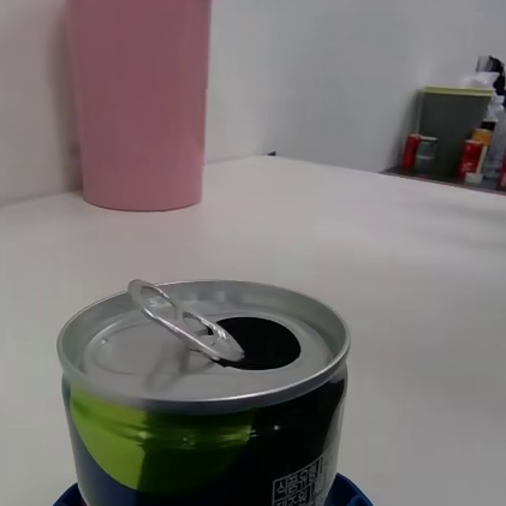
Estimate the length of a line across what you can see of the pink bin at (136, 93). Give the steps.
Real size ≈ 15.0 cm
Edges: (73, 92), (206, 99)
Apparent size = √((206 − 73)² + (99 − 92)²) = 133 px
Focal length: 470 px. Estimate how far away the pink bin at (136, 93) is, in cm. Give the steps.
Depth = focal length × real size / apparent size = 470 × 15.0 / 133 = 53.0 cm
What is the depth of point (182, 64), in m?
0.495
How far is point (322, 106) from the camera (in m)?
1.027
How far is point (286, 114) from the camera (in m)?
0.939
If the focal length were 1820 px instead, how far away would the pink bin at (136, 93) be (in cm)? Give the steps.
Depth = focal length × real size / apparent size = 1820 × 15.0 / 133 = 205.3 cm
